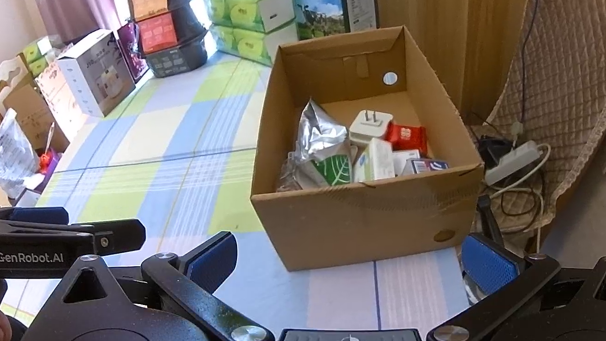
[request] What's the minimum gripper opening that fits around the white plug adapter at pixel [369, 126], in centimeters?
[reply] 5.4 cm
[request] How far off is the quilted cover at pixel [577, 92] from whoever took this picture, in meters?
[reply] 0.621 m
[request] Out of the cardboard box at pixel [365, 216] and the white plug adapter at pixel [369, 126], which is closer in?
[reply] the cardboard box
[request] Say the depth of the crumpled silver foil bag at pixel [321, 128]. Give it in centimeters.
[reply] 46.7 cm
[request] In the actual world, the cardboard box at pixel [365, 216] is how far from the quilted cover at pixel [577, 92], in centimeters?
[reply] 59.3 cm
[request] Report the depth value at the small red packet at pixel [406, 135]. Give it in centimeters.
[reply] 48.8 cm
